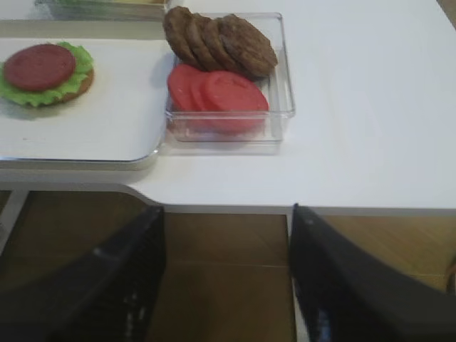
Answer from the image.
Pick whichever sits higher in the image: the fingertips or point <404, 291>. The fingertips
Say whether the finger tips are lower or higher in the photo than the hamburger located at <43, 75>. Lower
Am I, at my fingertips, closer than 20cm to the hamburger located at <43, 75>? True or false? False
